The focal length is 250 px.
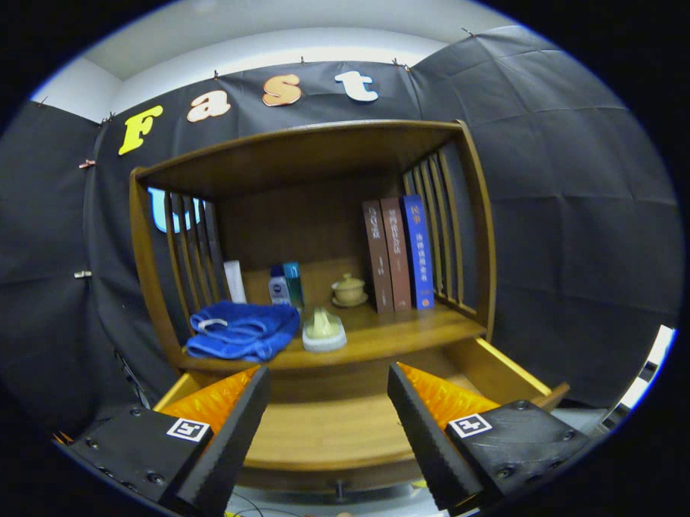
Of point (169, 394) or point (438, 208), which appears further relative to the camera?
point (438, 208)

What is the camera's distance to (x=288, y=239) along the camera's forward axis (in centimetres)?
65.3

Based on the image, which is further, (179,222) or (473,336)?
(179,222)

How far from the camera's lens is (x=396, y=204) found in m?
0.502

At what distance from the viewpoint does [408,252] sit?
1.658 feet

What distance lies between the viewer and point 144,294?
0.282m

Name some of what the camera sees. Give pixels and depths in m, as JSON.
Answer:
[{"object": "folded blue towel", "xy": [243, 332], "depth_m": 0.374}, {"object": "top shelf", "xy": [300, 149], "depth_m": 0.356}, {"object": "white tube", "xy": [234, 281], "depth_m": 0.569}, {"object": "wooden drawer", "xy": [331, 433], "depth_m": 0.279}, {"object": "small lidded ceramic pot", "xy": [349, 291], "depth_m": 0.572}]

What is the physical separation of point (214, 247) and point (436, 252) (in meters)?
0.545

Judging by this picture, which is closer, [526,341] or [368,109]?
[526,341]

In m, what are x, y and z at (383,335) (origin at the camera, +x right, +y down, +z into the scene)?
(0.067, 0.150, 0.404)

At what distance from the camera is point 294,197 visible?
2.122 feet

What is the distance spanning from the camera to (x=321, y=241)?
0.660 m

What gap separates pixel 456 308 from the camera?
0.448m

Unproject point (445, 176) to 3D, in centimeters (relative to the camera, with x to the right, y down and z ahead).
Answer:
(19.7, -18.4, 43.2)

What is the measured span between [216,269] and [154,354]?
0.960m

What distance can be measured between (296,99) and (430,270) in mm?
1130

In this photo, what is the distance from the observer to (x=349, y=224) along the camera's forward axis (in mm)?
662

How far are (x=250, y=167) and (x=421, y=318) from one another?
454mm
